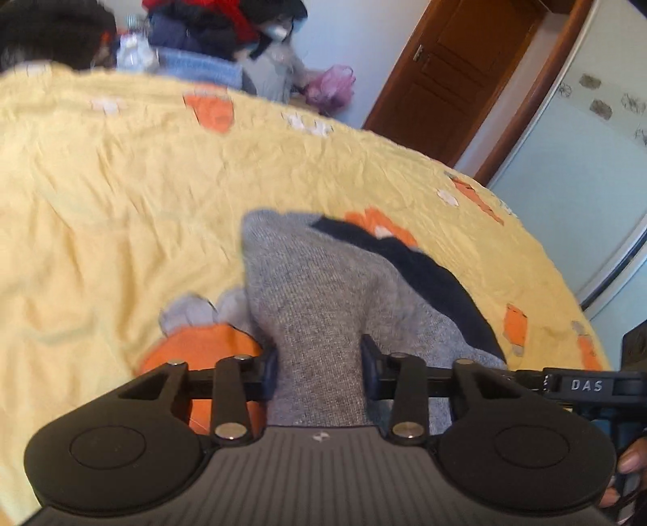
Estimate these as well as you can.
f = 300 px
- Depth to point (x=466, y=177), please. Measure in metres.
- 0.736 m
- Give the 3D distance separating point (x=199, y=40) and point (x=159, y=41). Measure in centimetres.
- 20.5 cm
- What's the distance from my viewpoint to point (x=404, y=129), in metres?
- 2.169 m
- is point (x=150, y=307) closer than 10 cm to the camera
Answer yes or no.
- No
